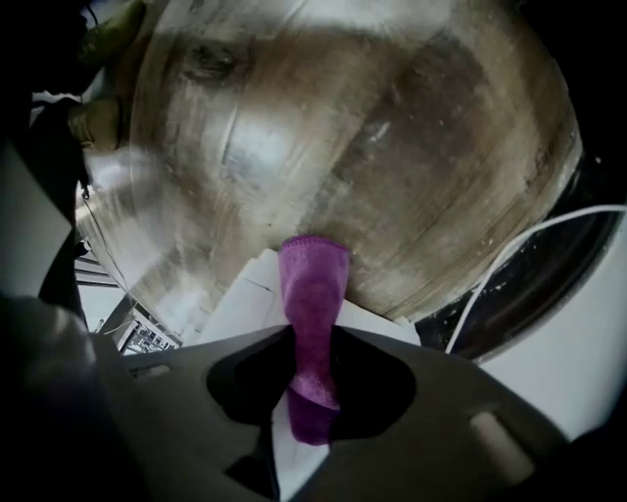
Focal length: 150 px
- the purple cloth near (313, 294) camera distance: 10.1 cm
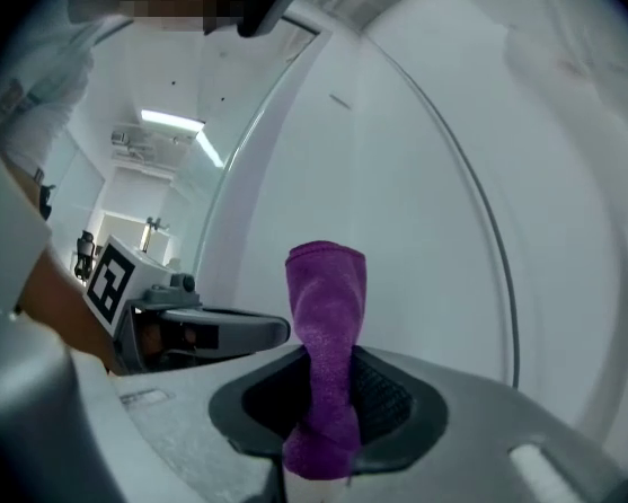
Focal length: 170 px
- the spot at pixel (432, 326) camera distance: 18.3 cm
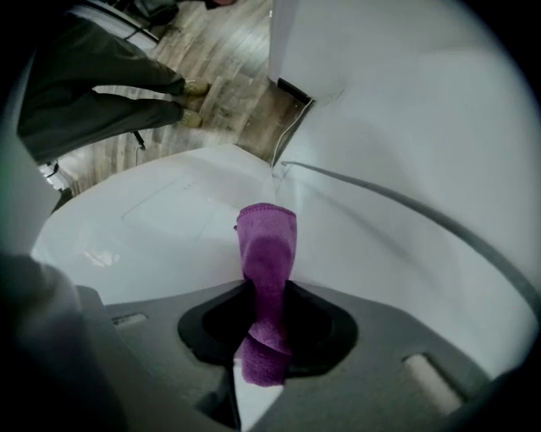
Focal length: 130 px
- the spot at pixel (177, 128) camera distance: 60.4 cm
